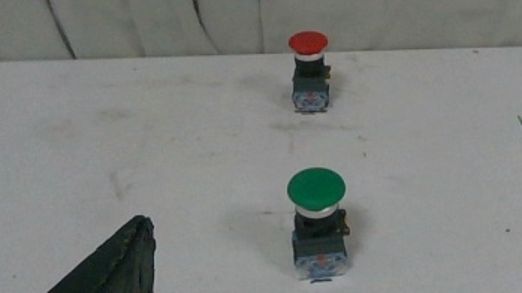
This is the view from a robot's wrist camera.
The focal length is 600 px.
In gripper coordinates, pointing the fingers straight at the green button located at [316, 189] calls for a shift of 15 millimeters to the left and 186 millimeters down.
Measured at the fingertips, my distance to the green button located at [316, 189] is 296 millimeters.
